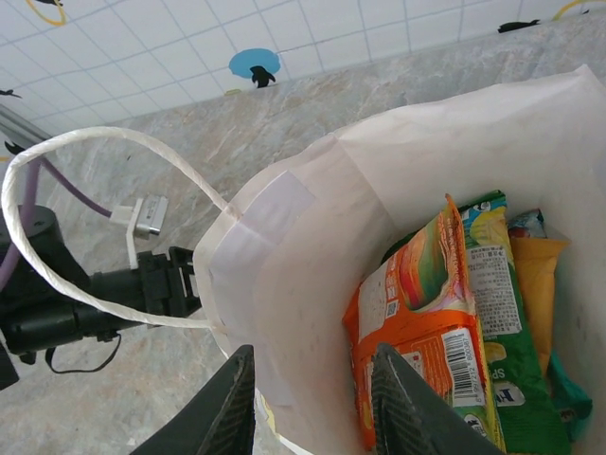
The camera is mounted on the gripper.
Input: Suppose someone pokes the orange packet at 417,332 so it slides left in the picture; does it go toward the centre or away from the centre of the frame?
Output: Toward the centre
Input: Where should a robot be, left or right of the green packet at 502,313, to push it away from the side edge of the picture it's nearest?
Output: Right
